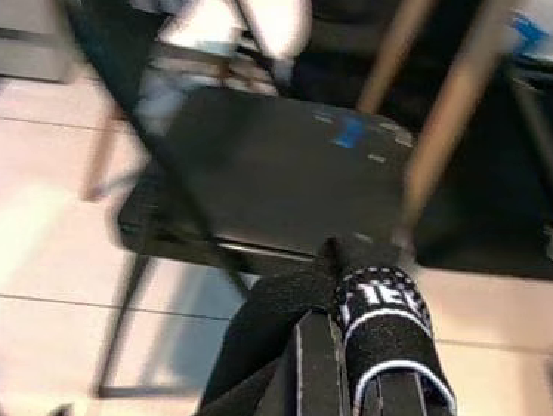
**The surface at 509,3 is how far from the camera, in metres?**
Approx. 0.854 metres.

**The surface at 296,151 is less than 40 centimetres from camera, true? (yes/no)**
No.

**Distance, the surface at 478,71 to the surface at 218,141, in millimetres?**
Approx. 412 millimetres.

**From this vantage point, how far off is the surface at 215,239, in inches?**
Approx. 28.4 inches.

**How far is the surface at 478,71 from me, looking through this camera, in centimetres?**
Approx. 92.4 centimetres.

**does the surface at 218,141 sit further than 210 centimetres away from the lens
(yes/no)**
No.

